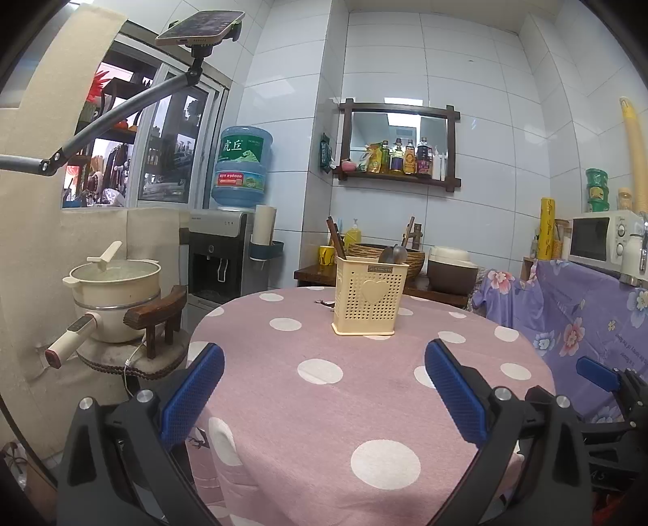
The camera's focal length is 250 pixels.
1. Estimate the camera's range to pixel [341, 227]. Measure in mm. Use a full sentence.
Along the camera's viewing axis, pixel [341, 227] is 1519 mm out.
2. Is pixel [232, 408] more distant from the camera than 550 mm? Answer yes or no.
no
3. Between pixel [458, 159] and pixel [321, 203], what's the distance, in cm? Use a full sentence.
The straight-line distance between pixel [458, 159] and pixel [321, 203] is 89.1 cm.
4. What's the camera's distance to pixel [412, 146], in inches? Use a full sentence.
In camera coordinates, pixel [412, 146] has a depth of 49.5 in.
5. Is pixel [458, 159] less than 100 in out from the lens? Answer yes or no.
yes
